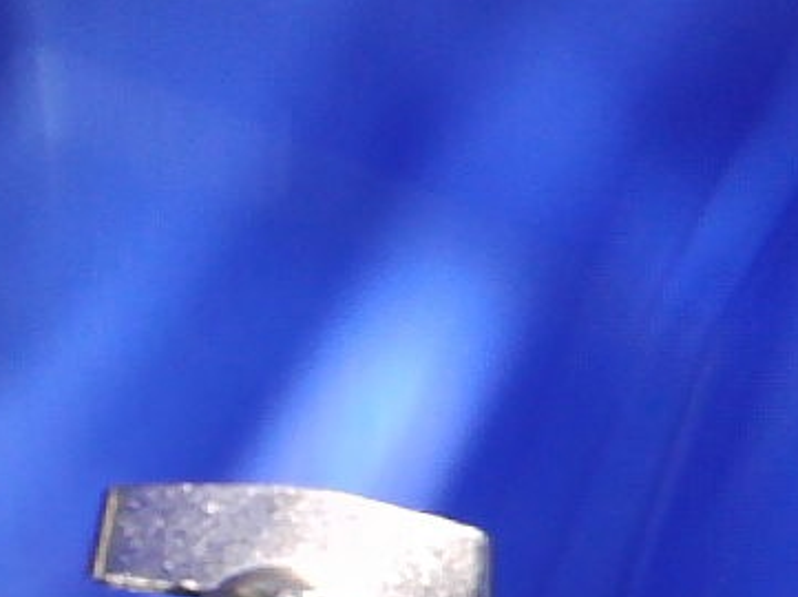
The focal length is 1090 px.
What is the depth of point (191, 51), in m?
0.43
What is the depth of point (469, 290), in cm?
41.0
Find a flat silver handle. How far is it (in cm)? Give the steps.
Position in the image: (297, 556)
Endpoints: (99, 524), (490, 573)
Size in the image = √((490 - 99)² + (573 - 524)²) = 394 px
Physical size ≈ 4.5 cm
Depth = focal length · physical size / size in the image = 1090 · 4.5 / 394 = 12.4 cm
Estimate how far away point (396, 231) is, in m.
0.42
